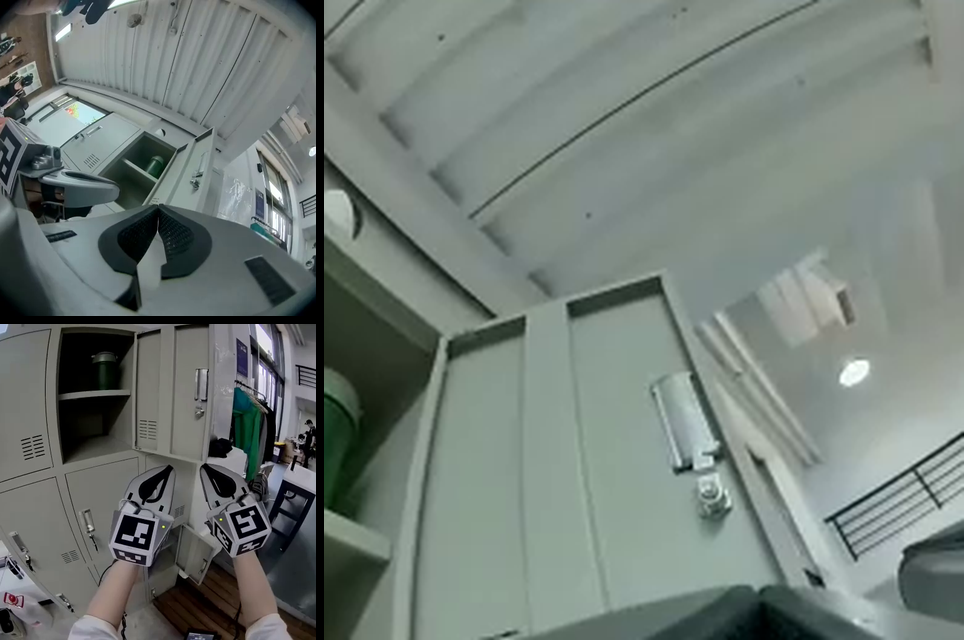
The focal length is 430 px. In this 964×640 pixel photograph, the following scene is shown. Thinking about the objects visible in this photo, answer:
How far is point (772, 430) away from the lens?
5758 mm

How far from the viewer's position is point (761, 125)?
55.87 inches

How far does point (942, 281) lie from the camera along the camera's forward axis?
5.28 metres

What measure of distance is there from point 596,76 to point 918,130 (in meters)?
1.07

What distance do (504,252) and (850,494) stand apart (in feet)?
19.57

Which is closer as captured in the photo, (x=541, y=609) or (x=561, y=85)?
(x=541, y=609)

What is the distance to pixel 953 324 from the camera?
5.78 metres

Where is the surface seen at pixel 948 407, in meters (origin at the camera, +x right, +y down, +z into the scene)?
(4.516, 1.291, 5.384)

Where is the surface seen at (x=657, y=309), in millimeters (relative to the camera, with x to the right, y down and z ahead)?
(12, -10, 431)

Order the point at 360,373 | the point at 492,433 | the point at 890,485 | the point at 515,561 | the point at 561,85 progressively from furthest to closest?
the point at 890,485 → the point at 561,85 → the point at 360,373 → the point at 492,433 → the point at 515,561

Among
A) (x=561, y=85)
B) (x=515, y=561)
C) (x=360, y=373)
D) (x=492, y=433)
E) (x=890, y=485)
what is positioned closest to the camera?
(x=515, y=561)

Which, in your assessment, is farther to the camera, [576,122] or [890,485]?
[890,485]

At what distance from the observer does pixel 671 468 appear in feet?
0.93

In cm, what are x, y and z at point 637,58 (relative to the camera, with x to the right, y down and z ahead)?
(-4.9, -79.2, 125.5)

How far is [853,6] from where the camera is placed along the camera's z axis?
1.20 m

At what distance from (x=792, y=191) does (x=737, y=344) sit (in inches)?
139.00

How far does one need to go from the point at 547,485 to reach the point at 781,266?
1.34m

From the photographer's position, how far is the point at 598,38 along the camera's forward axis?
1.21 metres

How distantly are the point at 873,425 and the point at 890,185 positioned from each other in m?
5.67

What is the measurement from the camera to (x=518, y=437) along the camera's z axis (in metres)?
0.35

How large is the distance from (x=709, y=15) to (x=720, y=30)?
0.06 meters

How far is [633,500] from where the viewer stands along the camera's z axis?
0.27 metres

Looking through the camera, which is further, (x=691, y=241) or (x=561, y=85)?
(x=691, y=241)
